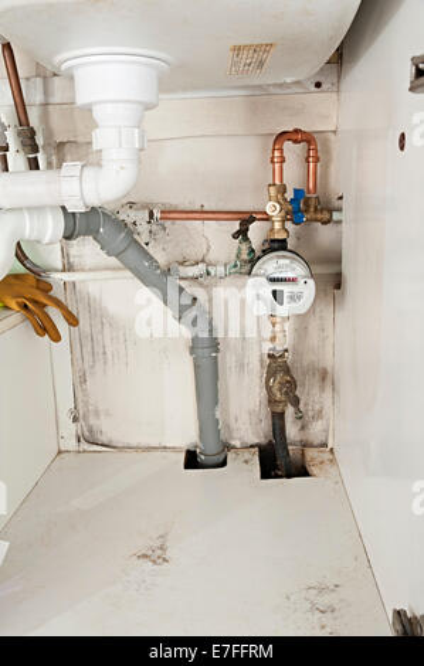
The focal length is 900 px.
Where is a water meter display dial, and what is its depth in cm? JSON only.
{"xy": [281, 285], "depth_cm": 127.2}
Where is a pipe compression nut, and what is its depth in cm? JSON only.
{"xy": [118, 138], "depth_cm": 111.6}
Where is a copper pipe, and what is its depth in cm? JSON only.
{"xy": [210, 216], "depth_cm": 134.7}
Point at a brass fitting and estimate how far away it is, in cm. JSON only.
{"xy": [281, 386], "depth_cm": 135.4}
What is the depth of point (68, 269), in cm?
141.8
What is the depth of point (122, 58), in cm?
106.6
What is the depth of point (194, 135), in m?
1.356
